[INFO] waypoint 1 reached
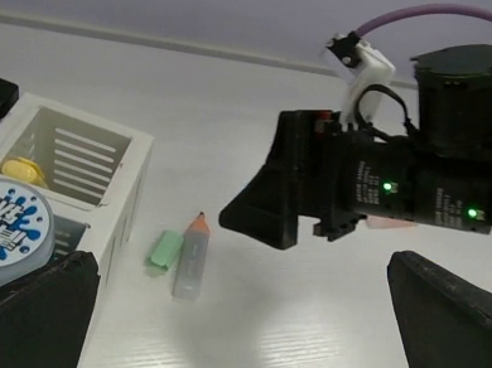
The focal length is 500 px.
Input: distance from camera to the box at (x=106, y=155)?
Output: about 410 millimeters
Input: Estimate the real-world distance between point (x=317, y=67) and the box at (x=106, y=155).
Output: about 482 millimeters
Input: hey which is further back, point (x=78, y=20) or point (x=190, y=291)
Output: point (x=78, y=20)
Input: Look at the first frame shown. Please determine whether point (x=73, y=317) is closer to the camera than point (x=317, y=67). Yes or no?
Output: yes
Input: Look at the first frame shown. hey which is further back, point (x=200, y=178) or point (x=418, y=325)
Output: point (x=200, y=178)
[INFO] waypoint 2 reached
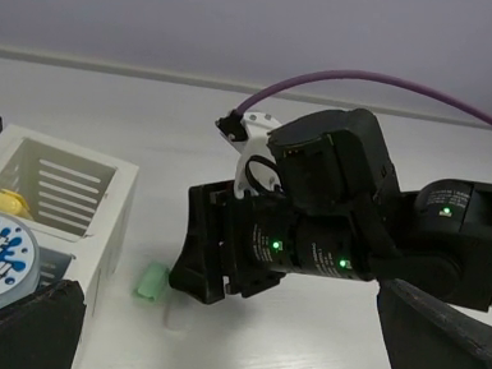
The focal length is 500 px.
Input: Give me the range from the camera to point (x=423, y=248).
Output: about 304 millimeters
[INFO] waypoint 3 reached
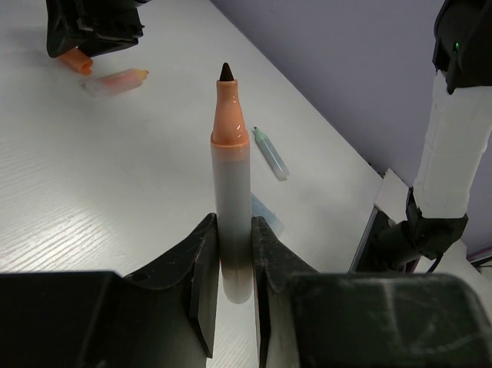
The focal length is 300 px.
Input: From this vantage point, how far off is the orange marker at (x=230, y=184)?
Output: about 111 millimeters
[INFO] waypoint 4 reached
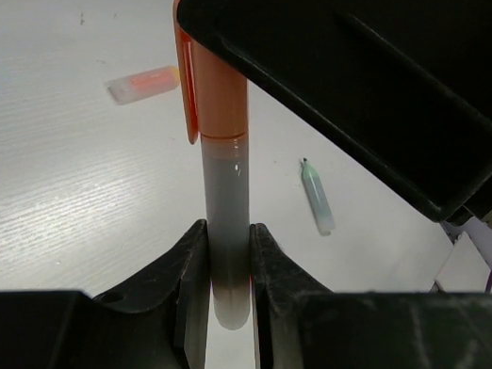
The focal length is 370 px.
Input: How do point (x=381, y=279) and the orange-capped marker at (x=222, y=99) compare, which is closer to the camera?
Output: the orange-capped marker at (x=222, y=99)
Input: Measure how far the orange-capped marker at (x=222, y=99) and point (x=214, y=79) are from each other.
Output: about 6 millimeters
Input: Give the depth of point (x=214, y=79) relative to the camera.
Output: about 95 millimeters
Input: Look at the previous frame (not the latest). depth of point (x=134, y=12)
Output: about 340 millimeters
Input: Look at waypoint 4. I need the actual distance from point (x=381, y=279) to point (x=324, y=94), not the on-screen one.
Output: about 465 millimeters
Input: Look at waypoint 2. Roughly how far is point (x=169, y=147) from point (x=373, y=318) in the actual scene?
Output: about 318 millimeters
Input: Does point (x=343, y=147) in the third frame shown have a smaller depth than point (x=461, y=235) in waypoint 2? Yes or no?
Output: no
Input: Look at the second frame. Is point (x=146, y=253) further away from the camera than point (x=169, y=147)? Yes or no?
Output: no
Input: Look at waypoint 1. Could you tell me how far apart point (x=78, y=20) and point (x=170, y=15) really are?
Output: about 126 millimeters
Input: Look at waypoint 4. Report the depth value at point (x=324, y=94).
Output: about 87 millimeters
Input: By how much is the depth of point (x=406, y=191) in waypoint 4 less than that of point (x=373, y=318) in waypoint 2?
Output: 458 millimeters
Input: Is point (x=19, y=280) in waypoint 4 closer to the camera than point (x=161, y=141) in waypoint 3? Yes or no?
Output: yes
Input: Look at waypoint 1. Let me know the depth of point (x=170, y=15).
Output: about 709 millimeters
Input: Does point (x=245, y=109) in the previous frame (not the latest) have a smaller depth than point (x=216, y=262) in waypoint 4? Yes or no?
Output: no
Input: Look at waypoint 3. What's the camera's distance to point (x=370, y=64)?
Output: about 664 millimeters
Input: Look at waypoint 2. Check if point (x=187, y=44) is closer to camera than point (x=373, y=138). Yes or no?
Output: no
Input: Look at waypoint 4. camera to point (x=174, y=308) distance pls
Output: about 64 millimeters
